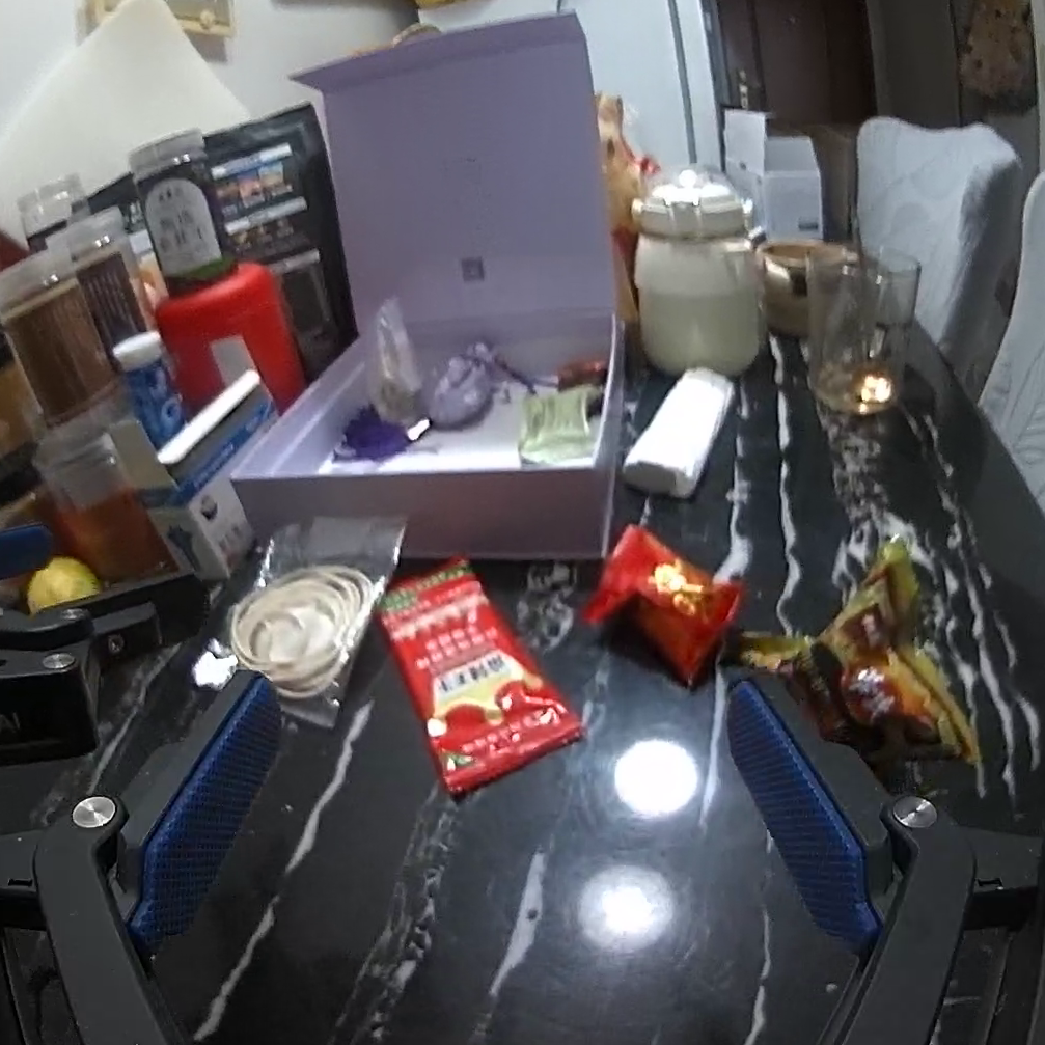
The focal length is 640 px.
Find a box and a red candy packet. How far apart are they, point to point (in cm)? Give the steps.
Box: pixel (463, 143), depth ≈ 44.3 cm
Red candy packet: pixel (486, 706), depth ≈ 26.3 cm
Offset across the image ≈ 36.6 cm
Depth offset = 44.3 - 26.3 = 18.0 cm
Distance = √(offset across the image² + depth offset²) = √(36.6² + 18.0²) = 40.8 cm
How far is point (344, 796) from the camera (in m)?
0.243
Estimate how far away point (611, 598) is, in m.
0.286
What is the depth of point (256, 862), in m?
0.218
